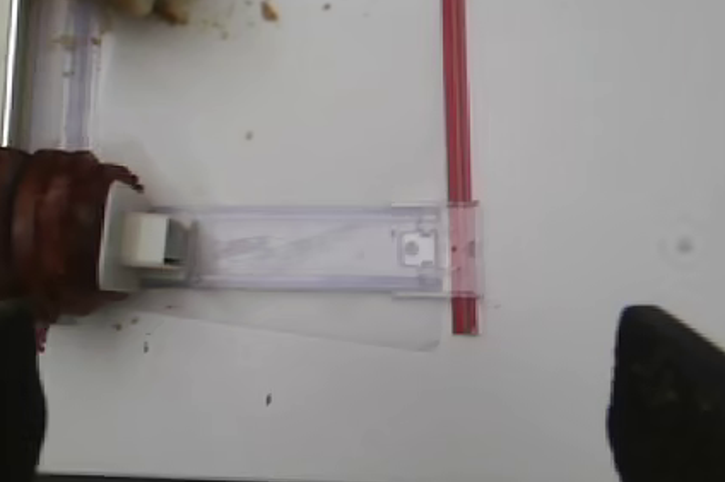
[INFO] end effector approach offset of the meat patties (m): 0.158
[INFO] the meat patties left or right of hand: left
